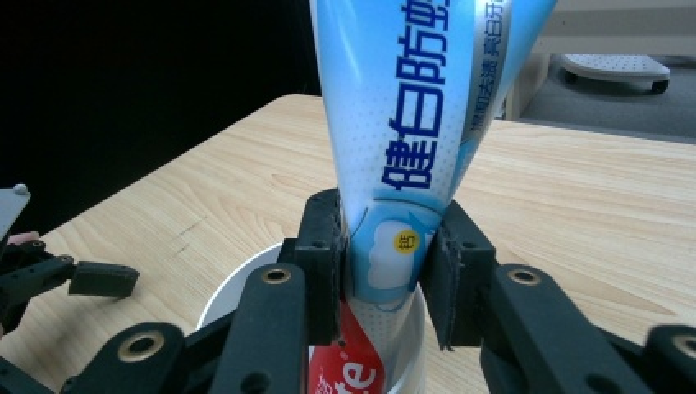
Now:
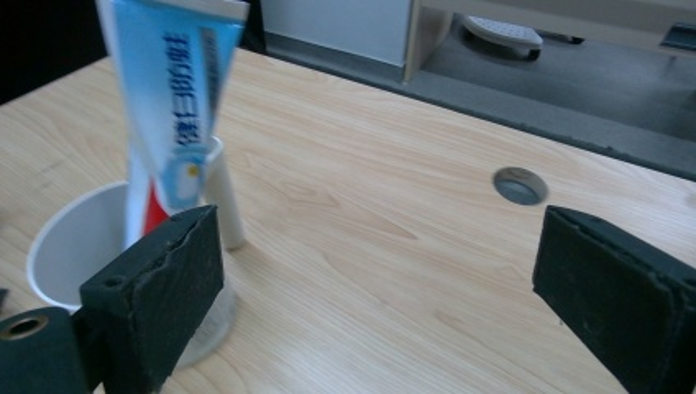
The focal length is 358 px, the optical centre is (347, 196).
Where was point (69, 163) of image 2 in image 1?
[204, 224]
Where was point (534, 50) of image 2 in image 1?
[659, 81]
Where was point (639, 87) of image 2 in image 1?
out of view
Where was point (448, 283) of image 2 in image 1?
out of view
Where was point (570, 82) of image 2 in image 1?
out of view
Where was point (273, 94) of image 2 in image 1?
hidden
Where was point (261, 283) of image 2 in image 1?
[450, 377]
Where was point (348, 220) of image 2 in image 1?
hidden
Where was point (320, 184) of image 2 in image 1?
[494, 238]
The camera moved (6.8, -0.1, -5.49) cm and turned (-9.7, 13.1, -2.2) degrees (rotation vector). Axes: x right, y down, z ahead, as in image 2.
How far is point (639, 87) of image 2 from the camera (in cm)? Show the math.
In image 1: out of view, so can't triangulate
Estimated depth ≈ 150.2 cm
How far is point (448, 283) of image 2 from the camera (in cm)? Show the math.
In image 1: out of view, so can't triangulate
Estimated depth ≈ 26.1 cm
